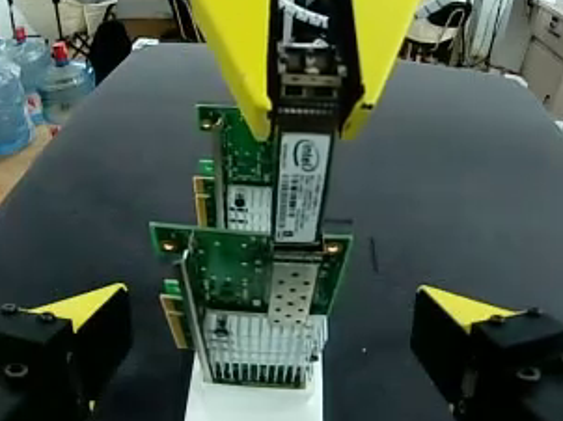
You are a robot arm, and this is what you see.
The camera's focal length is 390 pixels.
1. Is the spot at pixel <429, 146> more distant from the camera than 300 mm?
Yes
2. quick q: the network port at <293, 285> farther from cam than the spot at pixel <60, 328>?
Yes
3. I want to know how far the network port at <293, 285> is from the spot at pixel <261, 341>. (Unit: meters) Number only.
0.055
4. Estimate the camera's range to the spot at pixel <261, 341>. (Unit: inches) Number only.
6.8
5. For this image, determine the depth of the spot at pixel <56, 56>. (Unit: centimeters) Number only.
128.0
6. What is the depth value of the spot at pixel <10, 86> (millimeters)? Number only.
1341
